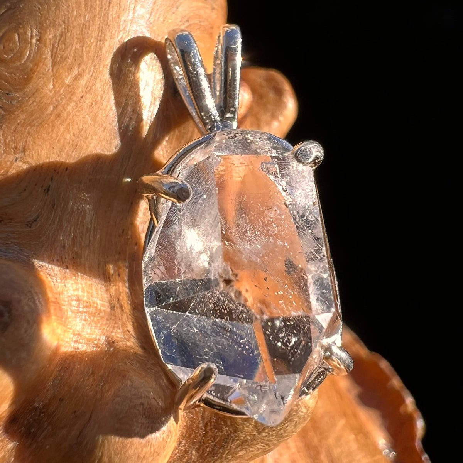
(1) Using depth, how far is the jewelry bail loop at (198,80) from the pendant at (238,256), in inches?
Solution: 0.4
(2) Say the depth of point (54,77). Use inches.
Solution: 1.7
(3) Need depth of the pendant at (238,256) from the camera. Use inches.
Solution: 1.7
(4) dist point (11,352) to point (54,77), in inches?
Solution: 0.6
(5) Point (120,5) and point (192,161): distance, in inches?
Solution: 0.4
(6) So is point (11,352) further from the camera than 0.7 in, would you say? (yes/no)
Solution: yes
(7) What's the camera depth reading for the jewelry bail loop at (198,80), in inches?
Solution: 1.8
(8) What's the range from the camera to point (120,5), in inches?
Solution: 1.8
